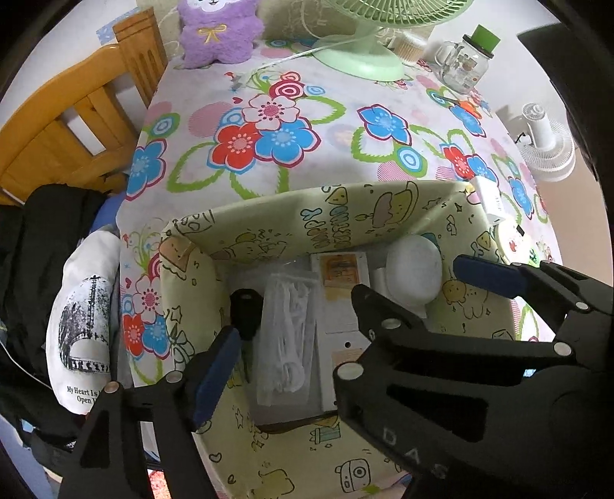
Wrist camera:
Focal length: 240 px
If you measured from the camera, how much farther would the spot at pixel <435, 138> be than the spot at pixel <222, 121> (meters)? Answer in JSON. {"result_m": 0.038}
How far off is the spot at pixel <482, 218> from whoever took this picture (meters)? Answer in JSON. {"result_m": 0.125}
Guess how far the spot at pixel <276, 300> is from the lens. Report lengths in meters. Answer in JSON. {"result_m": 0.146}
